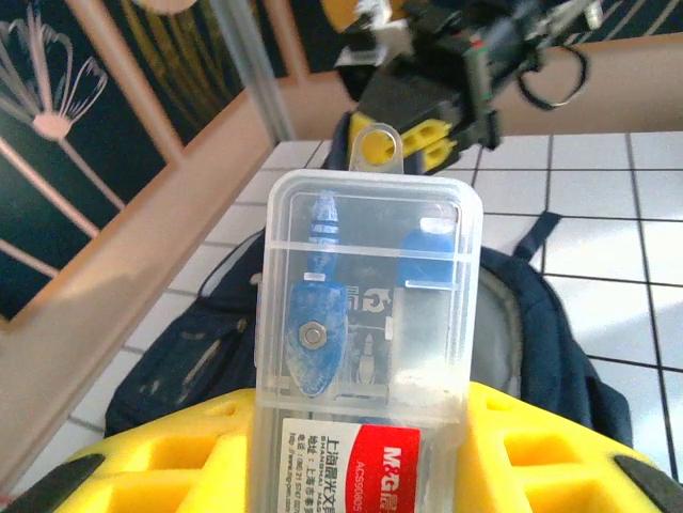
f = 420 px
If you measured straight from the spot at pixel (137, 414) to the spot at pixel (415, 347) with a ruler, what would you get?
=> Close to 41.4 cm.
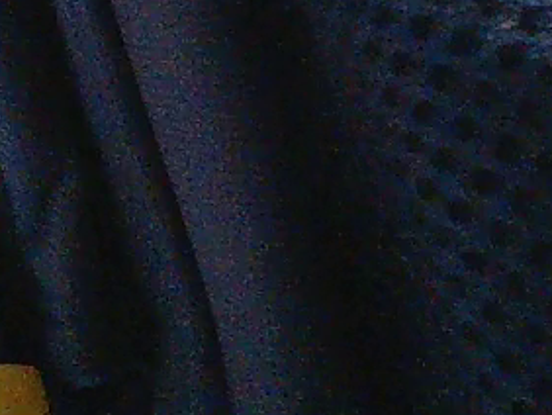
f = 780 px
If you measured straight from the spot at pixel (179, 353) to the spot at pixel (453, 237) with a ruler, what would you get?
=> Close to 3.4 cm.
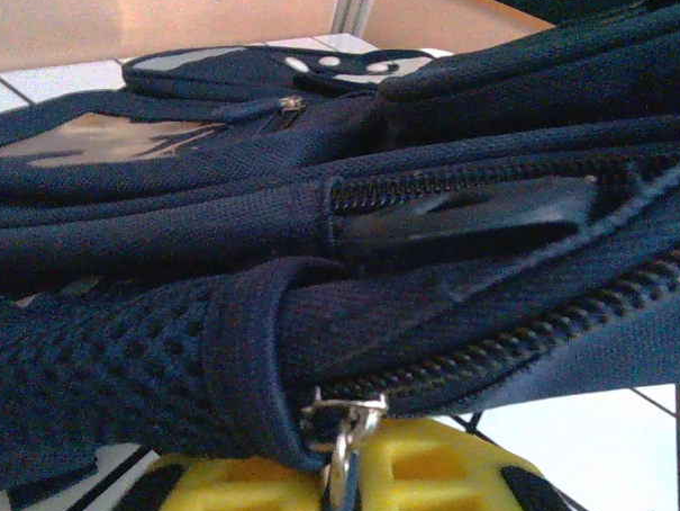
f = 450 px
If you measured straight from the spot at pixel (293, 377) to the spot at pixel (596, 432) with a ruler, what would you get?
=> Close to 23.0 cm.
